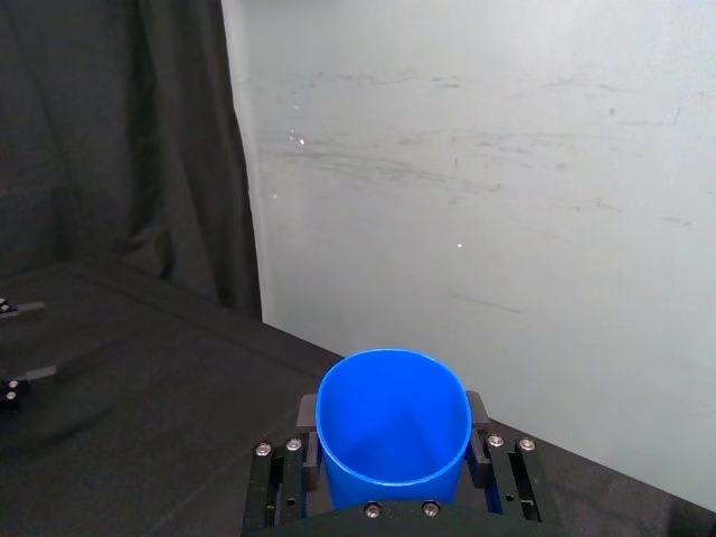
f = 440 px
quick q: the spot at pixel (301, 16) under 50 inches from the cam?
Yes.
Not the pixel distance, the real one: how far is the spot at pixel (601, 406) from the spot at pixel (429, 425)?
22.6 inches.
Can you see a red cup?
No.
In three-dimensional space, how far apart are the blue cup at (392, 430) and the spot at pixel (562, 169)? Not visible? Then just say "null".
19.3 inches.
